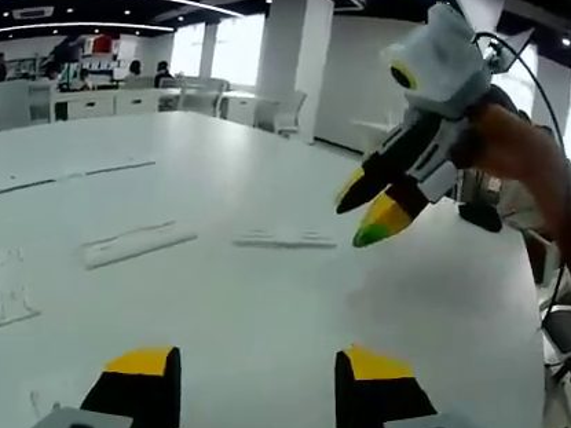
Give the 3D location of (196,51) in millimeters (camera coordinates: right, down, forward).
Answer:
(-1812, -3465, 5283)

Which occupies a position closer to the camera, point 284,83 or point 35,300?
point 35,300

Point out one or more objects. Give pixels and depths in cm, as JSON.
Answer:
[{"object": "short strip", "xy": [13, 285], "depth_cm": 13.4}]

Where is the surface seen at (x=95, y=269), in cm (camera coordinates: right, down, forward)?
(-13.9, 4.2, 18.0)

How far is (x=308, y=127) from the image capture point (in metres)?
4.127

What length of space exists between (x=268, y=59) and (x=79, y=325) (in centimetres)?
433.0

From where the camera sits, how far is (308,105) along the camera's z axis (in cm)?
398.7

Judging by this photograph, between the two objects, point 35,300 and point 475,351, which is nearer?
point 35,300

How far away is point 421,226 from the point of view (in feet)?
1.240

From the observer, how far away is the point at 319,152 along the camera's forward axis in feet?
2.271

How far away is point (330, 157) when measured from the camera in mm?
652

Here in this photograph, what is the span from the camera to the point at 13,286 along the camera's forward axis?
13.3 cm

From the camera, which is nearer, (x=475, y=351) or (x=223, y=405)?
(x=223, y=405)

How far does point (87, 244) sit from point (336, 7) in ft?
17.186

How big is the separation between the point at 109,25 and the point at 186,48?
191.5cm

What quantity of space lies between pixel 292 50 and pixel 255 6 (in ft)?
6.271

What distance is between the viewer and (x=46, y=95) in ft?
4.322

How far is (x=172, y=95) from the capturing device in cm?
235.1
